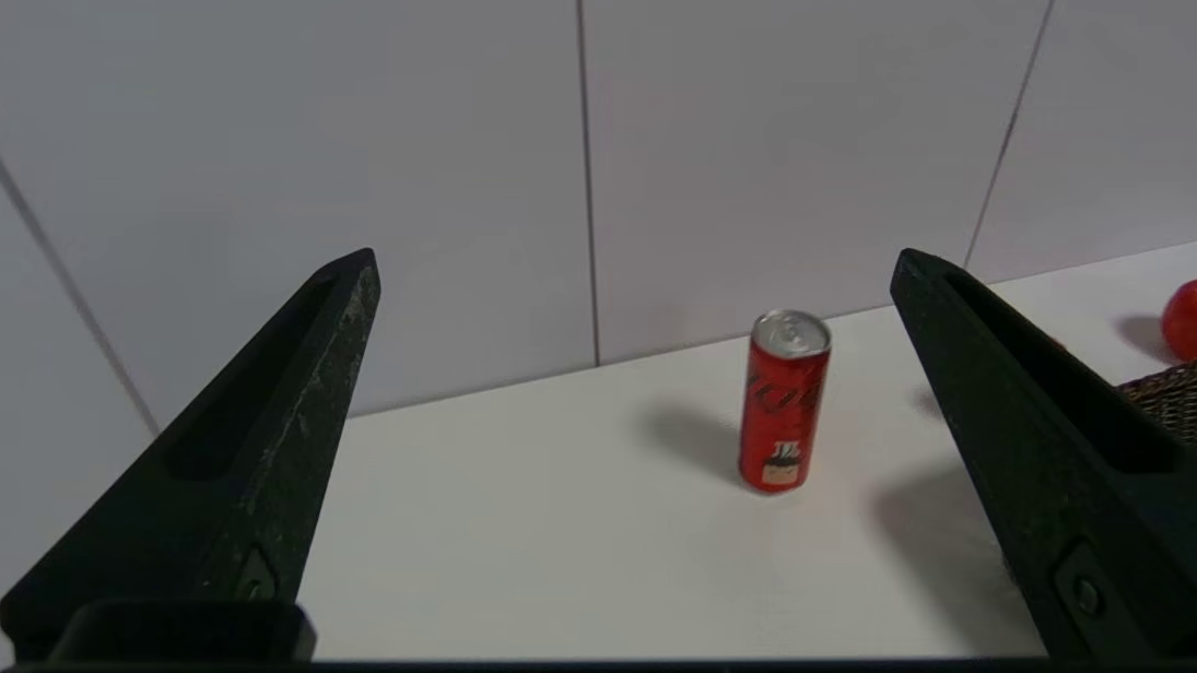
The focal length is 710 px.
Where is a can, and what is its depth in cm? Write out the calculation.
Location: (789, 341)
Edge pixels: (745, 397), (819, 405)
Size in the image = √((819 - 745)² + (405 - 397)²) = 74 px
Real size ≈ 5.1 cm
Distance from the camera = focal length × real size / size in the image = 710 × 5.1 / 74 = 48.9 cm
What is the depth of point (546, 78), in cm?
52.6
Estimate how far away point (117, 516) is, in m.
0.068
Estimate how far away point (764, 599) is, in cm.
48.5
